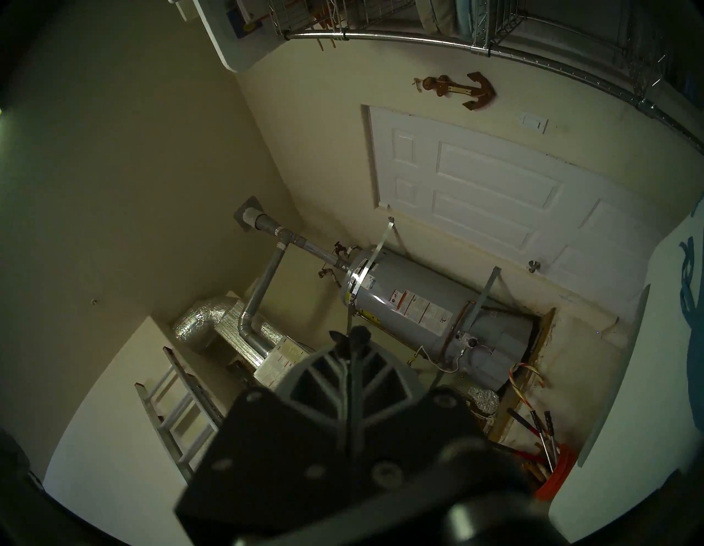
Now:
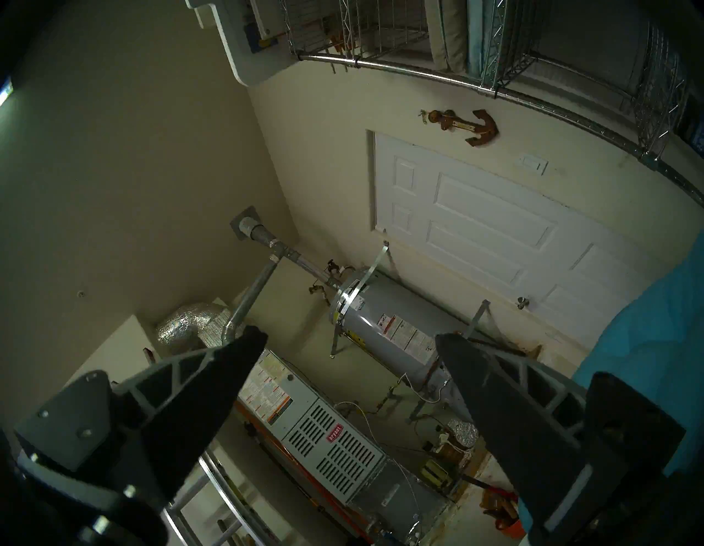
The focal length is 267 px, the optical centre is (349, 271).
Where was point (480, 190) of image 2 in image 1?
[482, 154]
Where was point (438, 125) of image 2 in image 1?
[433, 91]
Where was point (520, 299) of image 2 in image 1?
[531, 262]
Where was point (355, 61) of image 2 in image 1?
[343, 33]
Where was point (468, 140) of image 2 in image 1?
[465, 104]
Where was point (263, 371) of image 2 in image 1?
[282, 356]
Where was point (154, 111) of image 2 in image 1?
[145, 111]
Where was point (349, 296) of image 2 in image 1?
[359, 276]
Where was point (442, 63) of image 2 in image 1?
[431, 27]
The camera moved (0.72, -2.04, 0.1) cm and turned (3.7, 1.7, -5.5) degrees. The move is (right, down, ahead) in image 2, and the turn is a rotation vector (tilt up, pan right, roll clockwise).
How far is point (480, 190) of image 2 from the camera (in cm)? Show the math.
Match in image 1: (482, 154)
Lens distortion: small
With the camera's turn undone = (482, 154) rotated by (-3.7, -1.7, 5.5) degrees = (479, 188)
Parallax in y = 188 - 190 = -2 px, too small to triangulate
Depth: about 128.4 cm
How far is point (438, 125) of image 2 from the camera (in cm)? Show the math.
Match in image 1: (433, 91)
Lens distortion: too large to triangulate
Depth: about 115.8 cm
